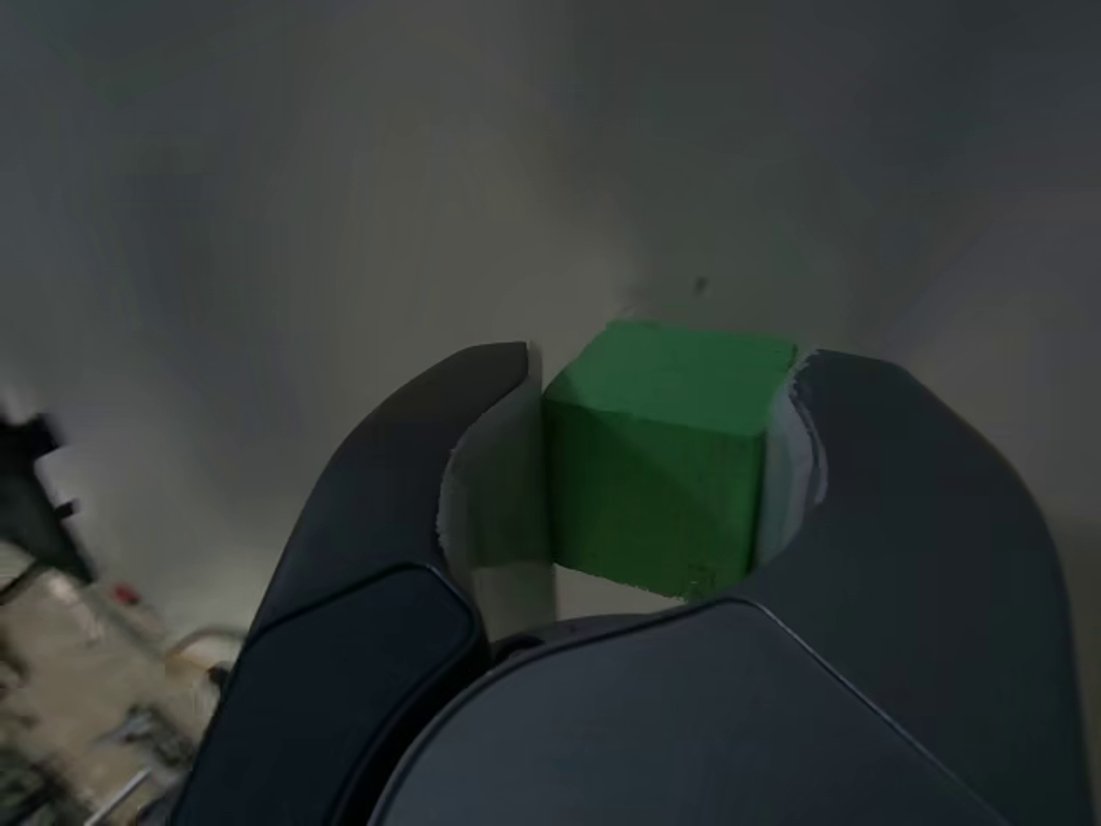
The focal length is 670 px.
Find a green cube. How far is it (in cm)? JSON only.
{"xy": [663, 455], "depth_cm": 10.4}
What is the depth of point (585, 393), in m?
0.109
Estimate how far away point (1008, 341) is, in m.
0.130
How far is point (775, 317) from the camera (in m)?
0.149
